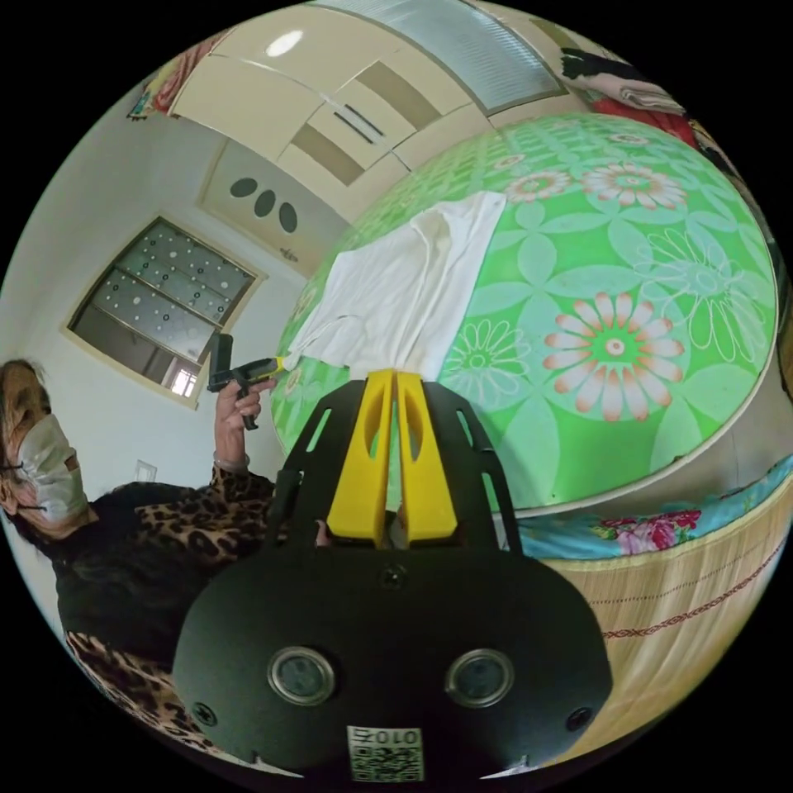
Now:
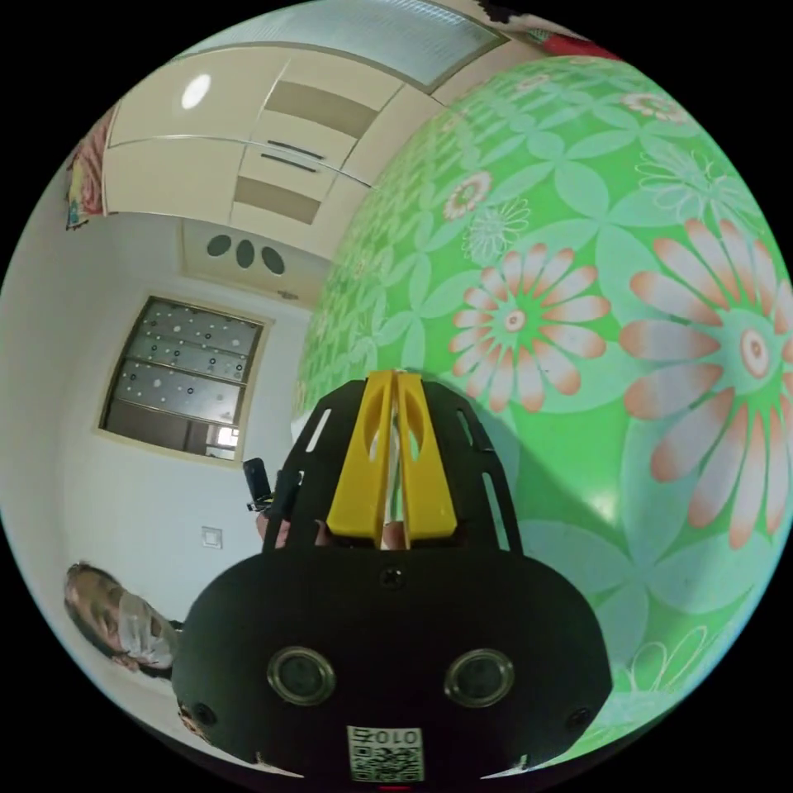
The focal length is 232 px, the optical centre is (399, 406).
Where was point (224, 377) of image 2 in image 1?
[202, 314]
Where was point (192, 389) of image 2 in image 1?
[168, 316]
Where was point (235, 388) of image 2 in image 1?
[210, 328]
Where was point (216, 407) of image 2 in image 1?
[185, 341]
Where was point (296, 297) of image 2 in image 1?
[296, 260]
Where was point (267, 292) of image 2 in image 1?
[270, 246]
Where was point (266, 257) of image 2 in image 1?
[283, 212]
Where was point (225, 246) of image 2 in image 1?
[249, 190]
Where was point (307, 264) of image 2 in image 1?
[319, 231]
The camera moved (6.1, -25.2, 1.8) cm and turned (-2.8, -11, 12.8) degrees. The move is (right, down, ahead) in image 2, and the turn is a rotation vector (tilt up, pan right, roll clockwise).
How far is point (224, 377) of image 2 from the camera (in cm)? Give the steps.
Same point in image 1: (202, 314)
Lens distortion: too large to triangulate
Estimated depth ≈ 178.6 cm
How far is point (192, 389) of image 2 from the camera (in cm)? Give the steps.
Same point in image 1: (168, 316)
Lens distortion: too large to triangulate
Estimated depth ≈ 159.2 cm
